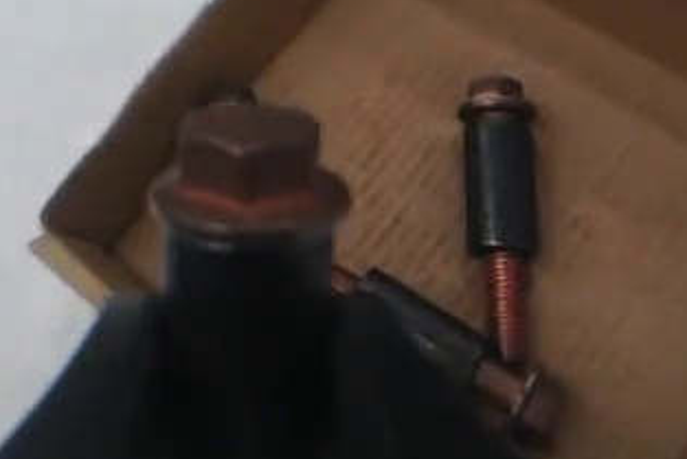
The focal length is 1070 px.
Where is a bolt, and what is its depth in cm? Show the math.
Location: (499, 146)
Edges: (494, 75), (510, 360)
Size in the image = sqrt((510 - 494)**2 + (360 - 75)**2) = 285 px
True size ~ 7.4 cm
Depth = focal length * true size / size in the image = 1070 * 7.4 / 285 = 27.8 cm
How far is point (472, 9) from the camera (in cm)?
32.0
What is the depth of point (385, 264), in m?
0.287
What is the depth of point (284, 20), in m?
0.316
